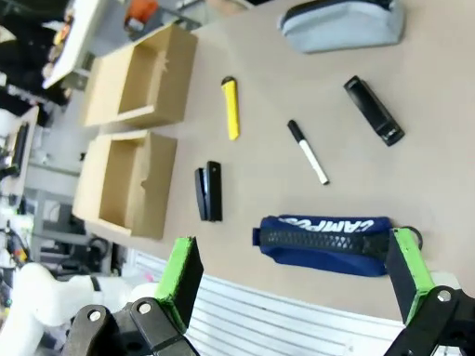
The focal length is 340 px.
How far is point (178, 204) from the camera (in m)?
0.745
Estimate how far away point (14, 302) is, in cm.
66.3
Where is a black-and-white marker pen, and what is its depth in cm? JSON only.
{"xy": [293, 125], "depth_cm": 59.2}
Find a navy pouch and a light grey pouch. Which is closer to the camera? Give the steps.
Navy pouch: at (349, 245), depth ≈ 40.4 cm
Light grey pouch: at (357, 18), depth ≈ 48.8 cm
Depths: 40.4 < 48.8
Closer: navy pouch
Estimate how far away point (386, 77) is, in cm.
51.6
